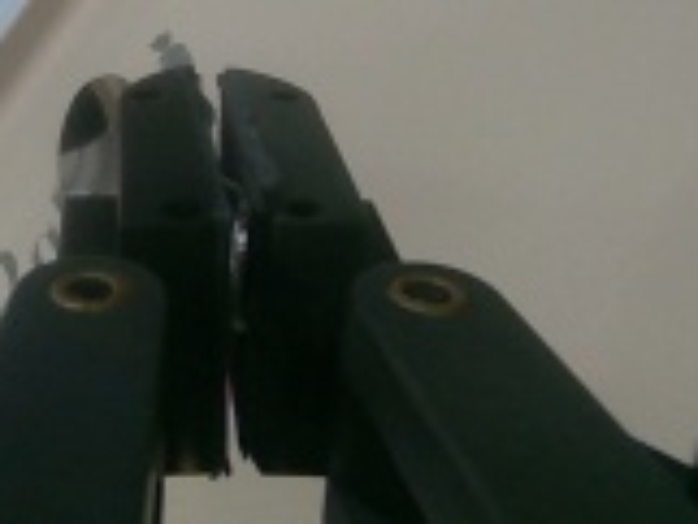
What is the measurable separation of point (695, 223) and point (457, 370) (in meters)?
0.124

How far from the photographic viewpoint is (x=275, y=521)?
0.183 metres

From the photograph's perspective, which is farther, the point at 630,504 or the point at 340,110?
the point at 340,110

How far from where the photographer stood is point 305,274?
89 millimetres

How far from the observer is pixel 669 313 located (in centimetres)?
17.9

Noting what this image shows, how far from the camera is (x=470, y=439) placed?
0.216 feet

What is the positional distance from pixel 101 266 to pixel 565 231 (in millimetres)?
126

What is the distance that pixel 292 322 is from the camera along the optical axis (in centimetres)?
8.9

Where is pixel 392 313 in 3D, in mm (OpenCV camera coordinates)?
(3, 4, 78)

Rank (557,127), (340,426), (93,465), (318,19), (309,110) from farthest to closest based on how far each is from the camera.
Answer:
1. (318,19)
2. (557,127)
3. (309,110)
4. (340,426)
5. (93,465)

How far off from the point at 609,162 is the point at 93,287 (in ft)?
0.445

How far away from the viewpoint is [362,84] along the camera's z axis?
0.707 ft

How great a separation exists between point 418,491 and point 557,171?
0.134 m

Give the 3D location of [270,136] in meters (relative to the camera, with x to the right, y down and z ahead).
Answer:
(-0.009, -0.014, 0.104)

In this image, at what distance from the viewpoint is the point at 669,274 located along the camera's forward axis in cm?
18.1

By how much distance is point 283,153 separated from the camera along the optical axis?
0.329 ft

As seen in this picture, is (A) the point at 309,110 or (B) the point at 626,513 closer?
(B) the point at 626,513

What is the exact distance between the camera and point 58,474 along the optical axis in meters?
0.058

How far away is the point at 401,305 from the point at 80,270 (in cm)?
2.7

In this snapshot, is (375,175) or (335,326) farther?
(375,175)

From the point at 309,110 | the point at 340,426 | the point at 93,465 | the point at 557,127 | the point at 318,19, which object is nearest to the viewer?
the point at 93,465

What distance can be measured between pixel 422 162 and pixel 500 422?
0.140 m

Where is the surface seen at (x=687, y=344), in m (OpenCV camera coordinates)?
(0.055, 0.013, 0.176)
